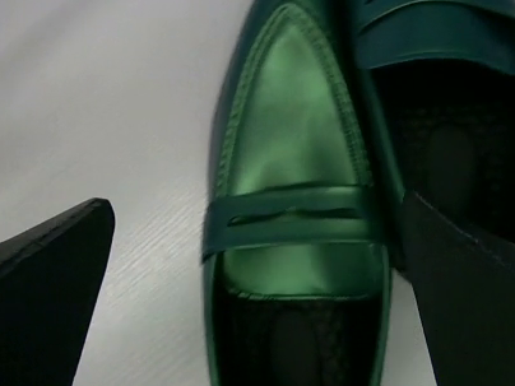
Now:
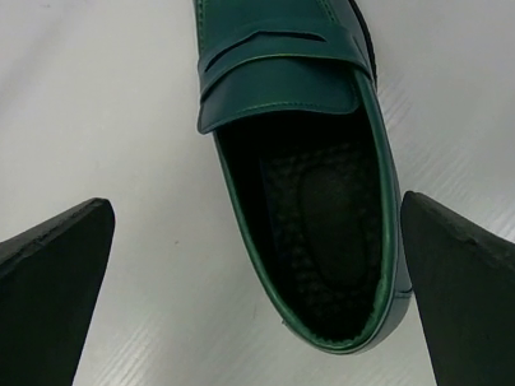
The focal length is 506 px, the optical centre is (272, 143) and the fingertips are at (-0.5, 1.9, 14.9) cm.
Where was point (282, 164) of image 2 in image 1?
[411, 115]
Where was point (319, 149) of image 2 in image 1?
[450, 106]
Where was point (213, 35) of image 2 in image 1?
out of view
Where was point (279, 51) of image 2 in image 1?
out of view
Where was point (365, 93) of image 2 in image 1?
out of view
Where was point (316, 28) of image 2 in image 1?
out of view
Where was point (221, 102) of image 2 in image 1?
[388, 40]
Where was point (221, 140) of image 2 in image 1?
[370, 78]
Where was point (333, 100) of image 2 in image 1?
[501, 58]
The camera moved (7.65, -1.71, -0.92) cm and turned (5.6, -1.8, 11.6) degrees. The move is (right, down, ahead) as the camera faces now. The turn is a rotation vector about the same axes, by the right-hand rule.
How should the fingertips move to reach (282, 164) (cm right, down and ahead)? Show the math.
In image 1: (411, 115)
Lens distortion: small
With the camera's turn undone = (411, 115) rotated by (-5.6, 1.8, -11.6) degrees = (424, 135)
Shift in x = 424 - 282 = 142 px
Pixels from centre = 424 - 272 = 152 px
Depth = (focal length * move right - pixels from centre * move ahead) / shift = (506 * 7.65 - 152 * (-0.92)) / 142 = (3870.9 - (-139.84)) / 142 = 4010.74 / 142 = 28.2 cm
Right of the camera = (x - centre x) * depth / focal length = (282 - 272) * 28.2 / 506 = 0.6 cm
Down from the camera = (y - centre y) * depth / focal length = (164 - 143) * 28.2 / 506 = 1.2 cm
Offset = (right, down, depth) - fingertips = (0.6, 1.2, 28.2) - (-0.5, 1.9, 14.9) = (1.1, -0.7, 13.3) cm
Would closing now pinch that exact spot? no
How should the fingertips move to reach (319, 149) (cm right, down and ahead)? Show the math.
In image 1: (450, 106)
Lens distortion: small
With the camera's turn undone = (450, 106) rotated by (-5.6, 1.8, -11.6) degrees = (461, 118)
Shift in x = 461 - 319 = 142 px
Pixels from centre = 461 - 272 = 189 px
Depth = (focal length * move right - pixels from centre * move ahead) / shift = (506 * 7.65 - 189 * (-0.92)) / 142 = (3870.9 - (-173.88)) / 142 = 4044.78 / 142 = 28.5 cm
Right of the camera = (x - centre x) * depth / focal length = (319 - 272) * 28.5 / 506 = 2.6 cm
Down from the camera = (y - centre y) * depth / focal length = (149 - 143) * 28.5 / 506 = 0.3 cm
Offset = (right, down, depth) - fingertips = (2.6, 0.3, 28.5) - (-0.5, 1.9, 14.9) = (3.1, -1.6, 13.6) cm
Would closing now pinch that exact spot? no
